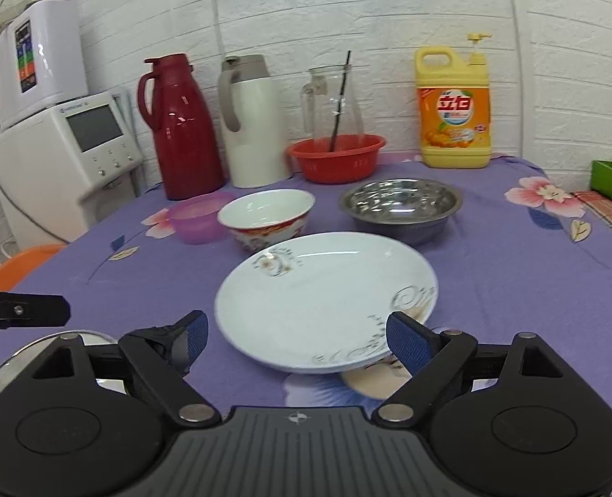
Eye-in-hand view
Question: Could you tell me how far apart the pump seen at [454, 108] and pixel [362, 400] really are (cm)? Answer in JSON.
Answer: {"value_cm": 54.6}

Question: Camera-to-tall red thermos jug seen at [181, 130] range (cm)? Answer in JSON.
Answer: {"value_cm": 61.8}

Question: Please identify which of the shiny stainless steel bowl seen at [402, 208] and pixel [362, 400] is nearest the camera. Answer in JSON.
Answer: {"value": "pixel [362, 400]"}

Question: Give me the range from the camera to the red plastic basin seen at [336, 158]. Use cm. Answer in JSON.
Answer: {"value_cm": 55.6}

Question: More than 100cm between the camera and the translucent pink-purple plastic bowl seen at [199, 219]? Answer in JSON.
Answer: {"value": false}

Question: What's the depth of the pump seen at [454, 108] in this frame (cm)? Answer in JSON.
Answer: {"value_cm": 54.6}

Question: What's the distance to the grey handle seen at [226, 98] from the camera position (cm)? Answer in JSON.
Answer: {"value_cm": 53.2}

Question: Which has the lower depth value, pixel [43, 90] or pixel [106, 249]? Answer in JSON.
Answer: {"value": "pixel [106, 249]"}

